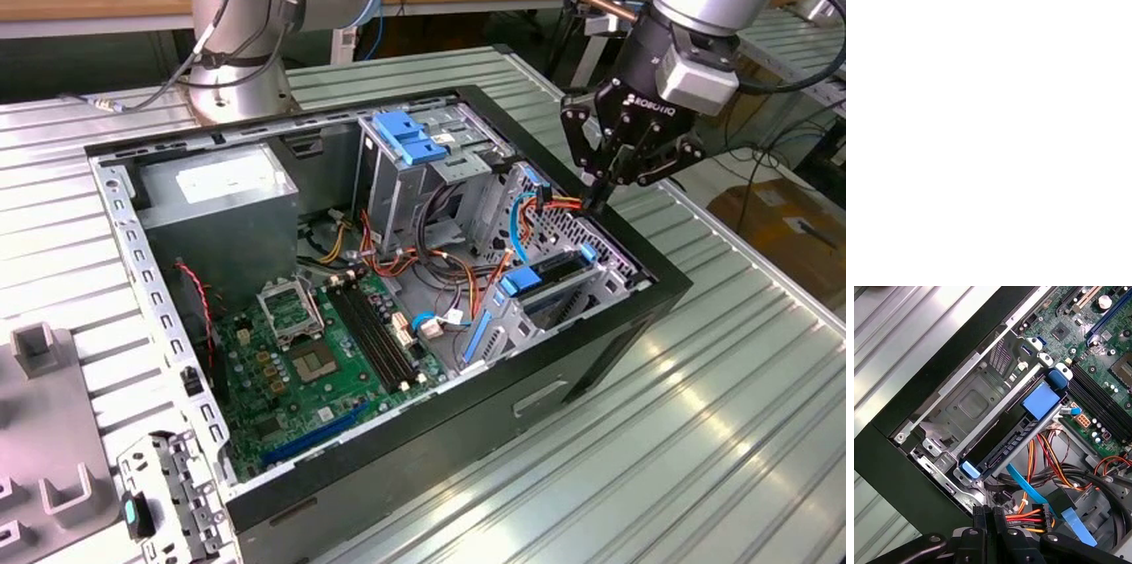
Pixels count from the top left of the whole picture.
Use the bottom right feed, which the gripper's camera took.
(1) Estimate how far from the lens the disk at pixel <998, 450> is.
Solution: approx. 196 mm
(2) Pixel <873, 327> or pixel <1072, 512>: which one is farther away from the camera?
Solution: pixel <873, 327>
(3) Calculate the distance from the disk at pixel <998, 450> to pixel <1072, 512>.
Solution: approx. 76 mm
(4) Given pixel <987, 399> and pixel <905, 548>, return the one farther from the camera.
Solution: pixel <987, 399>
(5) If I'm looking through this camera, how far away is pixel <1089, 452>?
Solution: approx. 352 mm
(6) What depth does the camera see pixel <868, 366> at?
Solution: approx. 339 mm
